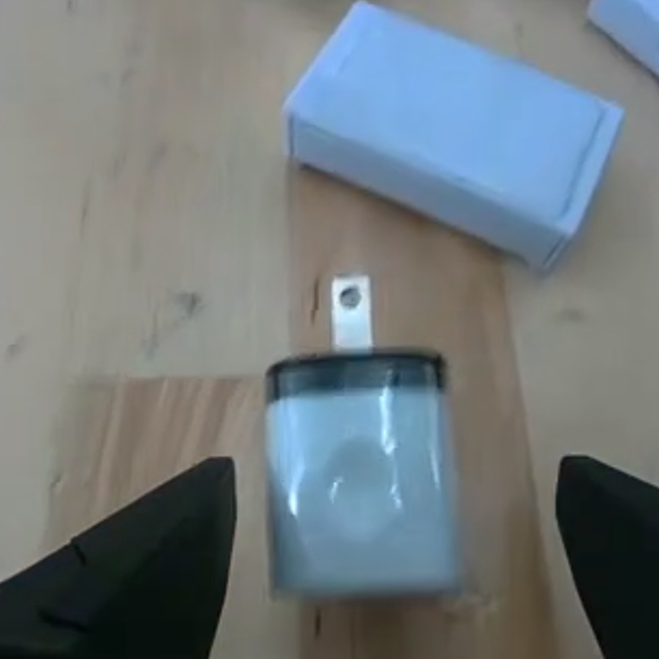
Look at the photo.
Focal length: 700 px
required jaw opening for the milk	Not visible
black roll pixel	Not visible
